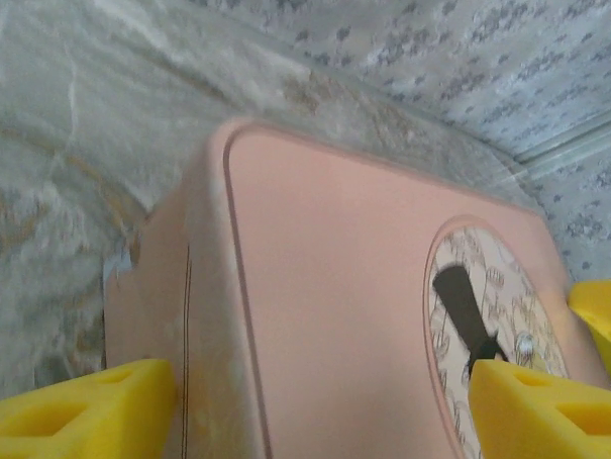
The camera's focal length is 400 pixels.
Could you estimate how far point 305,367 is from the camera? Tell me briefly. Along the camera's viewing axis, point 305,367 is 8.2 cm out.
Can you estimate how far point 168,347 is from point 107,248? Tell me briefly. Straight-line distance, point 107,248 to point 168,347: 6.9 cm.
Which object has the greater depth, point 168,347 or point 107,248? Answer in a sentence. Comparing point 107,248 and point 168,347, the more distant object is point 107,248.
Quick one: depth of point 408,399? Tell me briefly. Point 408,399 is at a depth of 9.9 cm.
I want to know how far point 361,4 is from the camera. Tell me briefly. The scene depth at point 361,4 is 29.1 cm.
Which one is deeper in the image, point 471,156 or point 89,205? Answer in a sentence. Of point 89,205 and point 471,156, the more remote from the camera is point 471,156.
